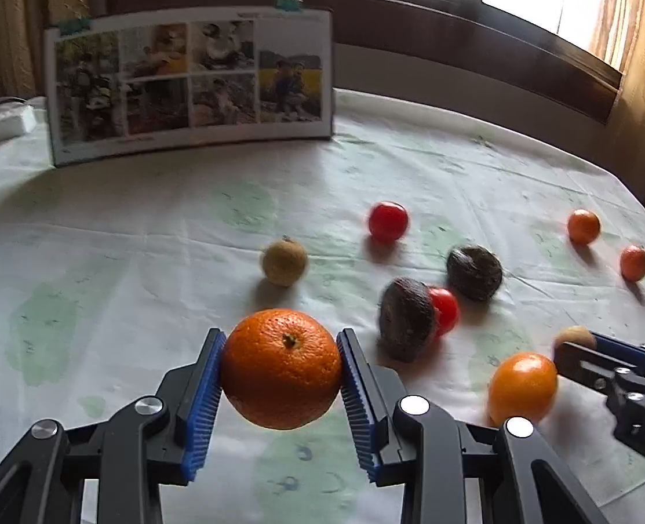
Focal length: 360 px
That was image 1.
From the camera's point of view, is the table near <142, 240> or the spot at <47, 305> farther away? the table near <142, 240>
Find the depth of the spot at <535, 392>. about 136mm
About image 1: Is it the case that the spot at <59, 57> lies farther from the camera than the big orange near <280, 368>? yes
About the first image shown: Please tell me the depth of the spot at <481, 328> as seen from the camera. about 202mm
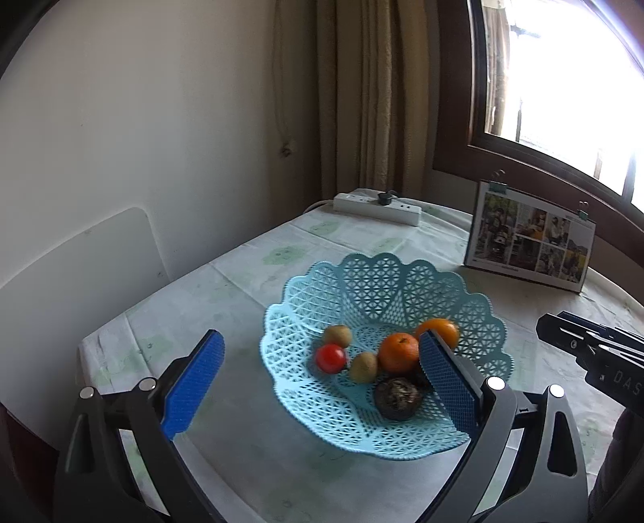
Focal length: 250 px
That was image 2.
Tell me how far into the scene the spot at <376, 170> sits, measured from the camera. about 725mm
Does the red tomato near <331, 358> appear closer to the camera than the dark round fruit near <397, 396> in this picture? no
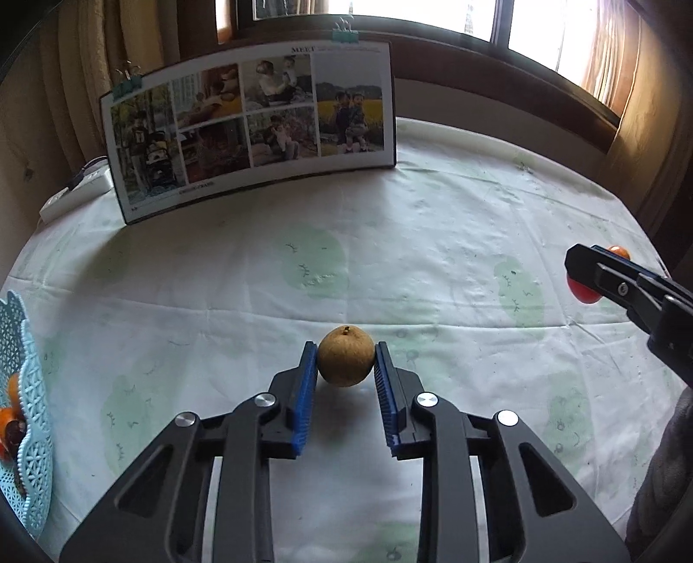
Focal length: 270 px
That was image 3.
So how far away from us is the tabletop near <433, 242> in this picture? about 191mm
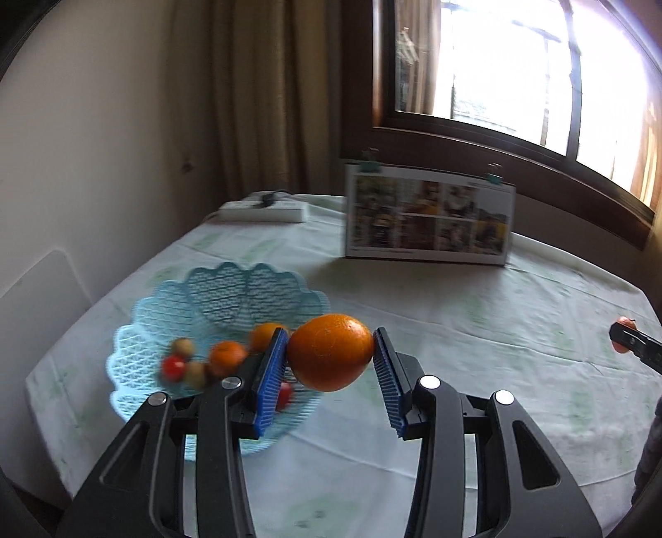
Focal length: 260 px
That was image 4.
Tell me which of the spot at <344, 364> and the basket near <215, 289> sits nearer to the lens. the spot at <344, 364>
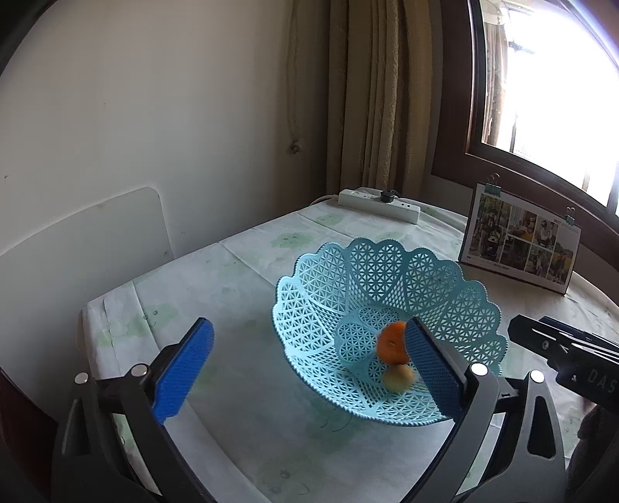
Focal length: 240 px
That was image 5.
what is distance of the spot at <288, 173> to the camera about 791mm
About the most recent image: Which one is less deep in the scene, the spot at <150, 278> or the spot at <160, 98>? the spot at <150, 278>
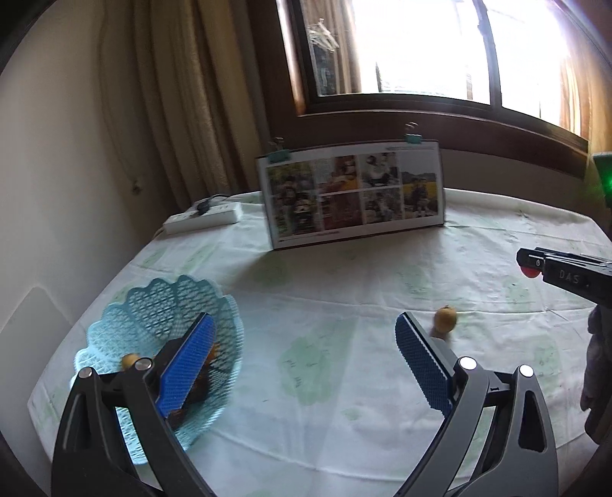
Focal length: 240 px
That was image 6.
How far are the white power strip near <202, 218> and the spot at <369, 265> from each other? about 350mm
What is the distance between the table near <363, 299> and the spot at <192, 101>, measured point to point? about 717mm
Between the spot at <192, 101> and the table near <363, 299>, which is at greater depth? the spot at <192, 101>
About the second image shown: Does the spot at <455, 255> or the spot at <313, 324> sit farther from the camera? the spot at <455, 255>
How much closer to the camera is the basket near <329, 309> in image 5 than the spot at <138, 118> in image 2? 126mm
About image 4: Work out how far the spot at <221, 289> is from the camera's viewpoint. about 276mm
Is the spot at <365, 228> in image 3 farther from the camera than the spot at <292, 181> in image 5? no
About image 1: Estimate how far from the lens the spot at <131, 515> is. about 41mm
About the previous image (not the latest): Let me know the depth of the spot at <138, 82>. about 329mm
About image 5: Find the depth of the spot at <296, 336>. about 192mm
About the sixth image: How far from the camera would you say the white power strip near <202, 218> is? about 460mm
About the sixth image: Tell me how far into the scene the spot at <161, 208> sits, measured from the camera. about 754mm
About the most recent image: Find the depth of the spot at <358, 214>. about 345mm
